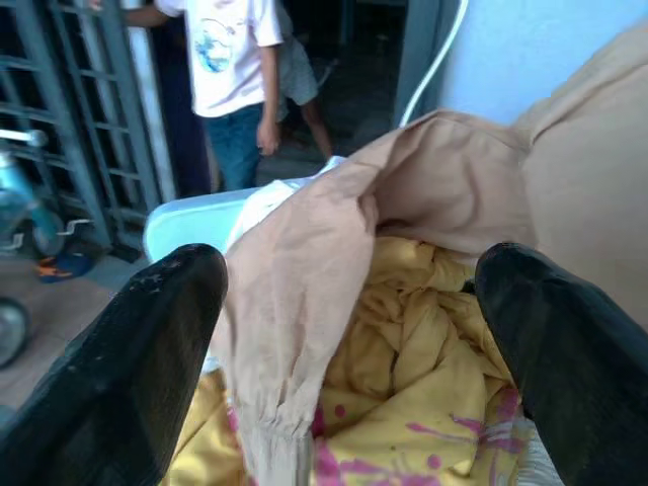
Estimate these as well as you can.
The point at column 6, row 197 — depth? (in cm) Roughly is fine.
103 cm

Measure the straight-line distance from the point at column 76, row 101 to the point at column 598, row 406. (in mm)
1238 mm

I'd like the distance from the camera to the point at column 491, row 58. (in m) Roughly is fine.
0.74 m

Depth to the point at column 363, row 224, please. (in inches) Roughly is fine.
8 in

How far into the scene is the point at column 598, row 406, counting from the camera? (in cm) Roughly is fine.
6 cm

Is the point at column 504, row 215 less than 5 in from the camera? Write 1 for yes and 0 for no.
0

